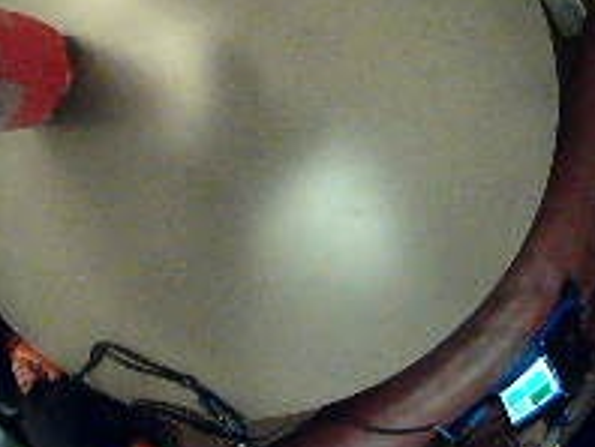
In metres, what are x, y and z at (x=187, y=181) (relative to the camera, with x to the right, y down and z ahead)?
(-0.054, -0.020, 0.106)

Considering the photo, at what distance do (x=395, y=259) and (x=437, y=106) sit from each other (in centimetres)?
7.7

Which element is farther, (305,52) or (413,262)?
(413,262)

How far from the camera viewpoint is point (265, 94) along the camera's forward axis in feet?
0.307

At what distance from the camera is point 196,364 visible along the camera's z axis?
0.478 ft

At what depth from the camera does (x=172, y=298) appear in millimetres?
128

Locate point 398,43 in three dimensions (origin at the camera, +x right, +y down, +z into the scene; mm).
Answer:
(52, -80, 87)

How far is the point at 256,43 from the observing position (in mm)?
86

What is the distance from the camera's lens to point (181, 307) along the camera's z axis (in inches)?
5.12

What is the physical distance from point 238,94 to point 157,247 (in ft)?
0.312

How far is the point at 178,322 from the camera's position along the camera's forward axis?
13.4 cm

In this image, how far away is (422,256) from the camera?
0.386ft

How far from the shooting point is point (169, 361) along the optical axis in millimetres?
147

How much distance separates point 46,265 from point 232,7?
24.2 centimetres

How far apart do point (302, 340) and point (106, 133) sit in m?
0.168

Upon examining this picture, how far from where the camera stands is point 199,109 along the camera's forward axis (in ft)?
0.310

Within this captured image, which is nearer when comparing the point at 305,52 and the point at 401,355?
the point at 305,52

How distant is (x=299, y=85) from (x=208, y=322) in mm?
141

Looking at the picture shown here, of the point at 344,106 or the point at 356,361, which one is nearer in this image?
the point at 344,106

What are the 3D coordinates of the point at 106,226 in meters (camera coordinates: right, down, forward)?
(-0.116, 0.006, 0.113)

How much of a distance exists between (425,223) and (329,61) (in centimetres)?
8.9
